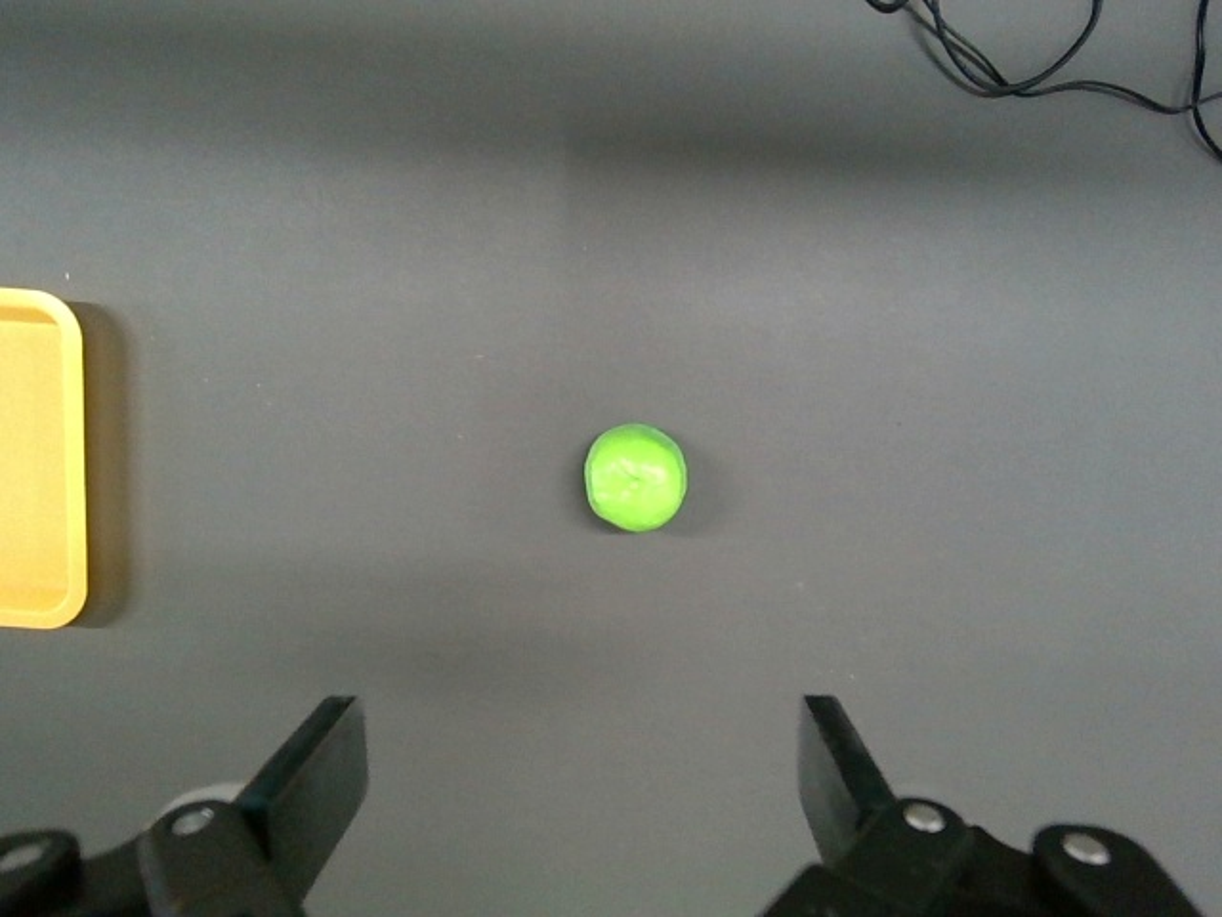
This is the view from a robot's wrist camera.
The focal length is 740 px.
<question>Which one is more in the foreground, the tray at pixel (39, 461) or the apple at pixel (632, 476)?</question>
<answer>apple</answer>
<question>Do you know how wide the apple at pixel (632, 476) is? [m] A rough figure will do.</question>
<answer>0.08</answer>
